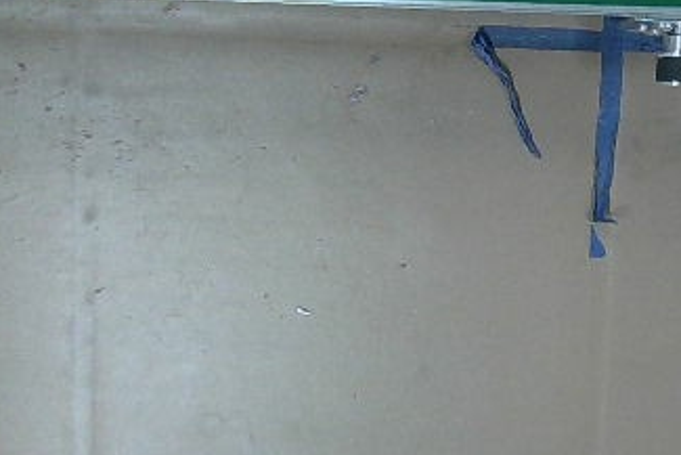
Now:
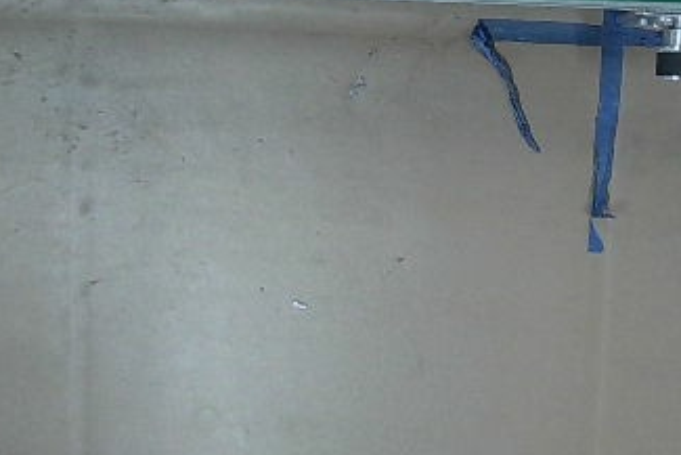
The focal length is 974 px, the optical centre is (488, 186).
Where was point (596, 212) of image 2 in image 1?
[597, 217]
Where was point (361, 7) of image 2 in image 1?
[362, 14]
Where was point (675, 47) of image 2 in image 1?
[675, 52]
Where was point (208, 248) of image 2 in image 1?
[212, 255]
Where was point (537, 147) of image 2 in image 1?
[538, 153]
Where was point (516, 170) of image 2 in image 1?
[517, 176]
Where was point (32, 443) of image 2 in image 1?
[38, 450]
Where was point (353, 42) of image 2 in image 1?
[354, 50]
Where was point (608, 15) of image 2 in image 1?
[609, 21]
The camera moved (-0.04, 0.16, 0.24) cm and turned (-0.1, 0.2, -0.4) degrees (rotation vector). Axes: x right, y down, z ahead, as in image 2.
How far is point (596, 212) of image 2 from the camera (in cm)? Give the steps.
Same point in image 1: (597, 217)
Lens distortion: small
With the camera's turn undone = (597, 217) rotated by (0.1, -0.2, 0.4) degrees = (593, 216)
Shift in y = 216 − 212 = 4 px, too small to triangulate
Depth by eye ≈ 45.8 cm
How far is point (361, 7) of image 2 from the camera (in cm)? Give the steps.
Same point in image 1: (362, 14)
Lens distortion: small
With the camera's turn undone = (362, 14) rotated by (0.1, -0.2, 0.4) degrees = (360, 11)
Shift in y = 11 − 7 = 4 px, too small to triangulate
Depth by eye ≈ 45.2 cm
